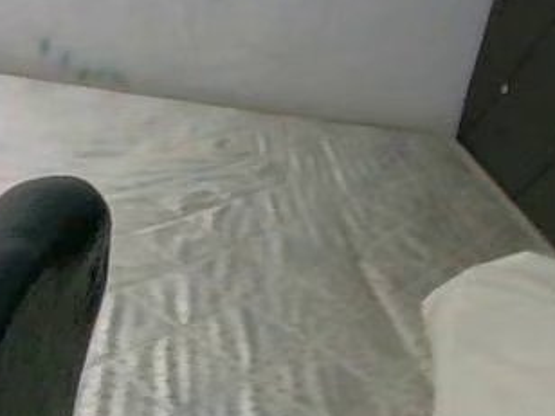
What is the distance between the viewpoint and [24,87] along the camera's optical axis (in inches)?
49.35

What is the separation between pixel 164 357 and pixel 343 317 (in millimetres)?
216

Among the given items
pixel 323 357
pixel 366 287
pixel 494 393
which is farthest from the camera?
pixel 366 287

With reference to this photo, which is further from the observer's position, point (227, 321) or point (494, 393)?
point (227, 321)

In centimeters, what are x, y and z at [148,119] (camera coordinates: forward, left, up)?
(122.7, 21.4, 14.9)

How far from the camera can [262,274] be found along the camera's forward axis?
2.854 feet

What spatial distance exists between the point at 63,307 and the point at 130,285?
0.728 metres

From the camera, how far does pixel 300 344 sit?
764 millimetres

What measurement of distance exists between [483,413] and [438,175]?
28.62 inches

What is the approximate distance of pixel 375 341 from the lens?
79.4cm

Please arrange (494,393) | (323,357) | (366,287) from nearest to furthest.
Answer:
1. (494,393)
2. (323,357)
3. (366,287)

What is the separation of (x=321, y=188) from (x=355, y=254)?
0.614 feet

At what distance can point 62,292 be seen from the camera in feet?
0.273

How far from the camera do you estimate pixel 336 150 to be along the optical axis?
125.3cm

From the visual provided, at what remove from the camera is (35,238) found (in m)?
0.080

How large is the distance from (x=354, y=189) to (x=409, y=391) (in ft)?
1.470

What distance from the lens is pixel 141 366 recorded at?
68.6 cm

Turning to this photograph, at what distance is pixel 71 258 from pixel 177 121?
46.29 inches

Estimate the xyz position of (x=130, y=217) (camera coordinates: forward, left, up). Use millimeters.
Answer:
(928, 184, -10)

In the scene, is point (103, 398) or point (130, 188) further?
point (130, 188)

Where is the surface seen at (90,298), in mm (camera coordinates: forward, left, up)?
(96, 24, -12)

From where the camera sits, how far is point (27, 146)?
41.40 inches
